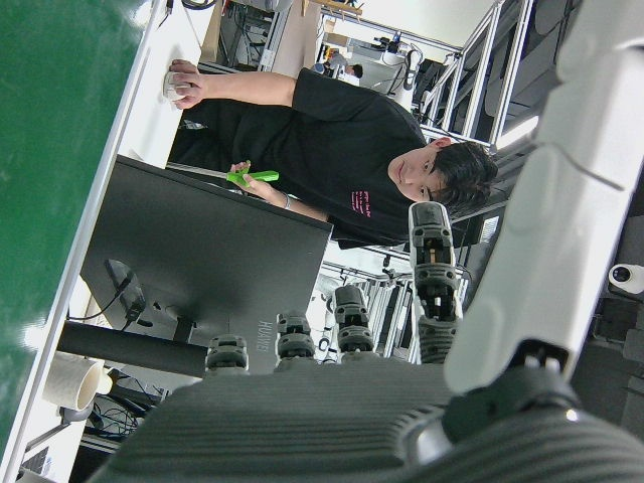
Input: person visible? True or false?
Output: true
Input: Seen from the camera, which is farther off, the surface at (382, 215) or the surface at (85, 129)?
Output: surface at (382, 215)
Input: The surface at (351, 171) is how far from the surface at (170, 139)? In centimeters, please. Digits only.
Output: 47.0
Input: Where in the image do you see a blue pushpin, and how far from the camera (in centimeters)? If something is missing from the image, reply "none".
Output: none
